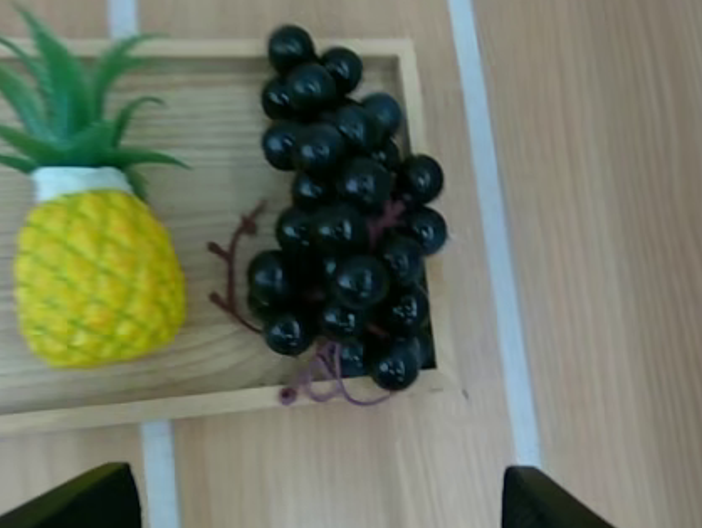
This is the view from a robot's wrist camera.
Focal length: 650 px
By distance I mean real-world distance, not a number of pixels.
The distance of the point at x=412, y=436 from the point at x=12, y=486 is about 0.17 metres.
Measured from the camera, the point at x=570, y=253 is 0.32 metres away.
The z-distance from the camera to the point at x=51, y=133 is 0.24 metres.
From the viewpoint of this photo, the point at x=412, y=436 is 0.29 metres away.
